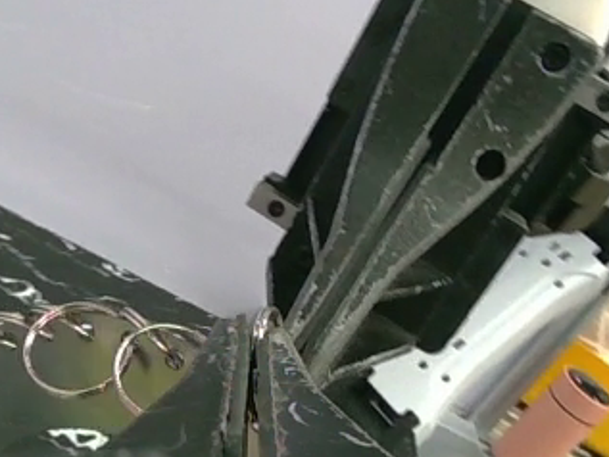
The camera sees the point at (239, 429) at a depth of 3.5 inches.
The point at (438, 367) appears at a camera distance of 20.8 inches.
As far as I can tell, the point at (141, 258) is 32.0 inches from the camera.
